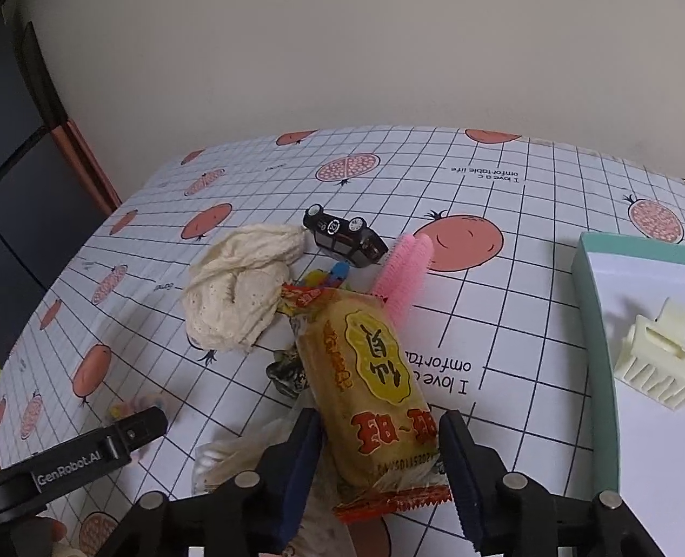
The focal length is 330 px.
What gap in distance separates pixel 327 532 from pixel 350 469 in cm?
3.8

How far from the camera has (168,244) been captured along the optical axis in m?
0.376

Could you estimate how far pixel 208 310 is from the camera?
22.2 centimetres

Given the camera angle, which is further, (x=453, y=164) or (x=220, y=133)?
(x=220, y=133)

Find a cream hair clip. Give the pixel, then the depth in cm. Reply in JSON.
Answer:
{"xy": [657, 365], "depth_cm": 10.0}

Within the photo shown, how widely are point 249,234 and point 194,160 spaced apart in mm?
508

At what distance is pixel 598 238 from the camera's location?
0.540 ft

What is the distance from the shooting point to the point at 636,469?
0.303 ft

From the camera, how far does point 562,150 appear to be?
298 mm

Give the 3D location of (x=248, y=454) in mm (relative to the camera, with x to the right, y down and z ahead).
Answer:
(-45, 78, 133)

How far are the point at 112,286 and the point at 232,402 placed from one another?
0.301 metres

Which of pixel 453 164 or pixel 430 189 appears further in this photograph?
pixel 453 164

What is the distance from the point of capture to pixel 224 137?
643mm

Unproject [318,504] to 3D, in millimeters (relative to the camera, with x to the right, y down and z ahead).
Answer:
(-11, 84, 105)

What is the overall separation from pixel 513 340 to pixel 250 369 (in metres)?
0.164

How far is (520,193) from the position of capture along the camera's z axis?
0.851 feet

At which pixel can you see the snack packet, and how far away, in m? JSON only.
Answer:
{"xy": [371, 381], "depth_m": 0.112}

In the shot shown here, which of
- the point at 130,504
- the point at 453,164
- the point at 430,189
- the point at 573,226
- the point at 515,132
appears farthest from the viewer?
the point at 515,132

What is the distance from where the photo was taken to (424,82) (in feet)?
1.250
